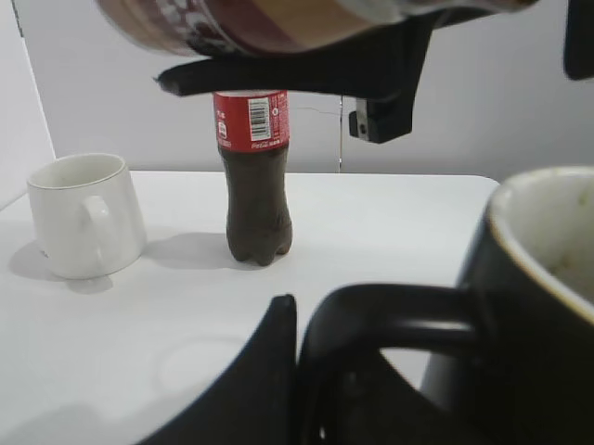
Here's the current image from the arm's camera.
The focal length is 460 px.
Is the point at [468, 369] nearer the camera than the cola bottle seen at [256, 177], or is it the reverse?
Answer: That would be the point at [468, 369].
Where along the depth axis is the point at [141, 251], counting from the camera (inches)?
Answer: It's roughly 17.1 inches from the lens.
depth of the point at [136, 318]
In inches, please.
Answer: That's 14.0 inches.
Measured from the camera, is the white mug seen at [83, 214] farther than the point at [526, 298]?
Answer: Yes.
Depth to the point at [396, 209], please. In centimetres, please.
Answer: Close to 50.8 centimetres.
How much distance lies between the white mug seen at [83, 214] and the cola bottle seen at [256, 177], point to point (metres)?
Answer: ~0.143 metres
